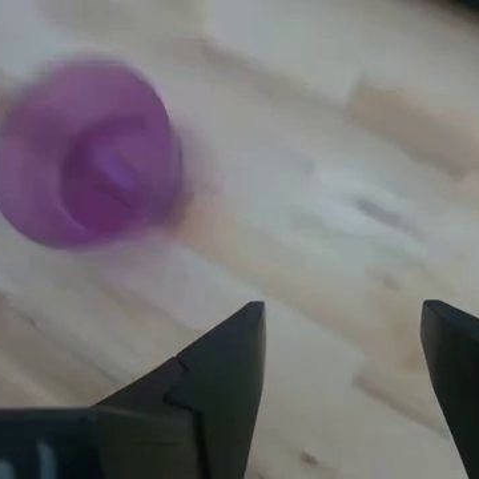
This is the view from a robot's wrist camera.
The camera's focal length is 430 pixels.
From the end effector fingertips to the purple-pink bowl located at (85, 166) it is 26 centimeters.
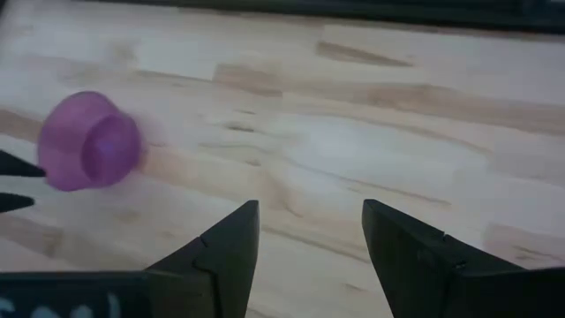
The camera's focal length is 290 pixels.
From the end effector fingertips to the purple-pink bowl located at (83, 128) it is 37 centimeters.
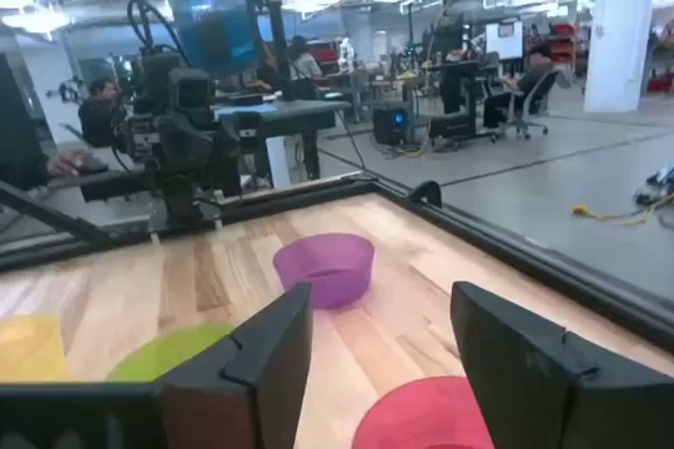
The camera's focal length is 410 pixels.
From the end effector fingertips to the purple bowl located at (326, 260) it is 42 centimeters.
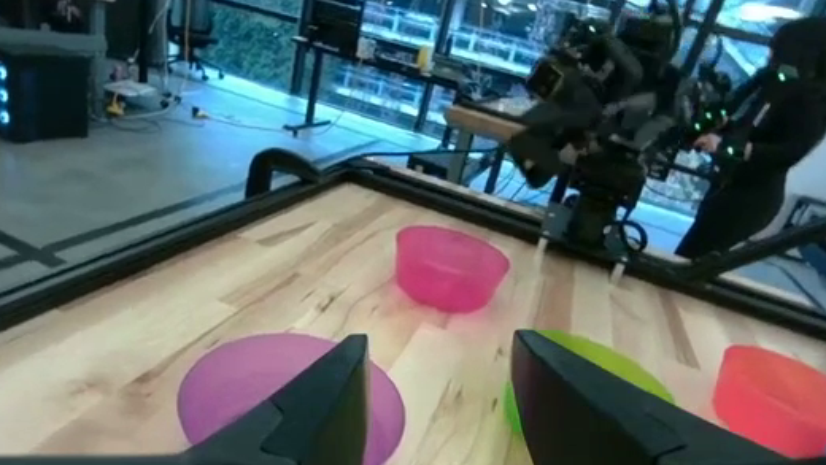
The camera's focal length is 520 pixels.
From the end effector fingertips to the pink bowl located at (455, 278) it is 37 centimeters.
